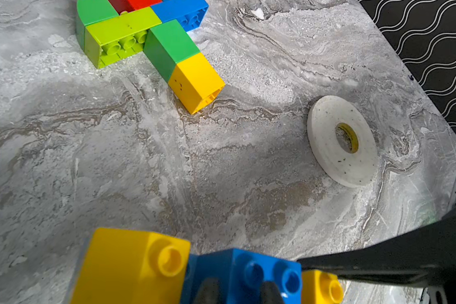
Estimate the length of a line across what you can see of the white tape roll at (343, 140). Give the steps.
Real span: about 12.0 cm
Edge pixels: (327, 95), (356, 187)
Span in the image = sqrt((356 - 327)^2 + (187 - 95)^2) = 96 px
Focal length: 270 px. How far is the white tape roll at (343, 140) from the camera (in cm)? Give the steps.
Depth = focal length * real span / span in the image = 270 * 12.0 / 96 = 33.8 cm
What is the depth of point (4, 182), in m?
0.183
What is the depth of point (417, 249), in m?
0.118
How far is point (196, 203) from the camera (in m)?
0.243
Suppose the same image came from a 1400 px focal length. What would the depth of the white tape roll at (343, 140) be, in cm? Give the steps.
Depth = focal length * real span / span in the image = 1400 * 12.0 / 96 = 175.0 cm
